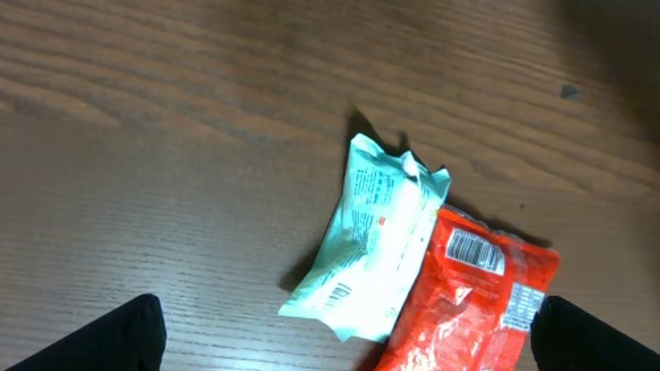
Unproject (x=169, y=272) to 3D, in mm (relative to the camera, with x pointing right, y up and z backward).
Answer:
(-104, -56, -284)

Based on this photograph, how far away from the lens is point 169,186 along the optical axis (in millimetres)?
279

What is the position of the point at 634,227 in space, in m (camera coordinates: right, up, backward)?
(0.255, -0.035, -0.348)

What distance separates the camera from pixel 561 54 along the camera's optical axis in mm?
322

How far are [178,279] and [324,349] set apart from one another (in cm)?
11.2

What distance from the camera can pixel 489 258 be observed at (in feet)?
0.964

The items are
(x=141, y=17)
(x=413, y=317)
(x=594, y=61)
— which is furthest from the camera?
(x=594, y=61)

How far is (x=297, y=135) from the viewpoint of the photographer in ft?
0.954

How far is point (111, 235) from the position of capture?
276 millimetres

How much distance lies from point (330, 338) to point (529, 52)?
26.0cm

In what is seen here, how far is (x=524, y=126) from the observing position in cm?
32.2

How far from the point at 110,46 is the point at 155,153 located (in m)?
0.071

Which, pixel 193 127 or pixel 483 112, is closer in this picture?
pixel 193 127

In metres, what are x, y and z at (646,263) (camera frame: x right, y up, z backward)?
(0.268, -0.066, -0.354)

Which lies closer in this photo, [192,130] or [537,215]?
[192,130]

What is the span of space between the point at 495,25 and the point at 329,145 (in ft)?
0.508

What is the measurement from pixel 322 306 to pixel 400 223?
0.074 meters

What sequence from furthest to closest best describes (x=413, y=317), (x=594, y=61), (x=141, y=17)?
1. (x=594, y=61)
2. (x=413, y=317)
3. (x=141, y=17)

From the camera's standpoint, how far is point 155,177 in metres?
0.277

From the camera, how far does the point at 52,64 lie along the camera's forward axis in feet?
0.854

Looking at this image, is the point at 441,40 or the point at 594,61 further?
the point at 594,61

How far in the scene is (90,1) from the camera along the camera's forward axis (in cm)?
26.1

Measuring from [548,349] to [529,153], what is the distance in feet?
0.876
